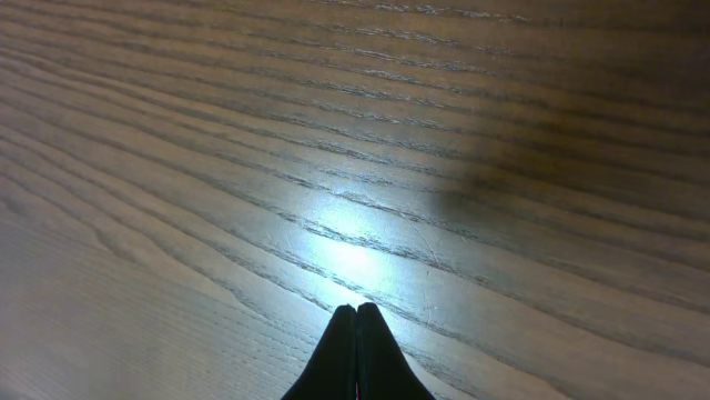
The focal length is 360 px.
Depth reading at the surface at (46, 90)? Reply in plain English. I'd say 17.0 cm.
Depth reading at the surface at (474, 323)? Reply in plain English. I'd say 12.4 cm.
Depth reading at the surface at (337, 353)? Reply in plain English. I'd say 6.7 cm.
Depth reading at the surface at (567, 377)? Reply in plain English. I'd say 11.7 cm.
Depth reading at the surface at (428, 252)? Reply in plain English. I'd say 12.2 cm.
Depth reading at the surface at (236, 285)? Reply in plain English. I'd say 16.3 cm.
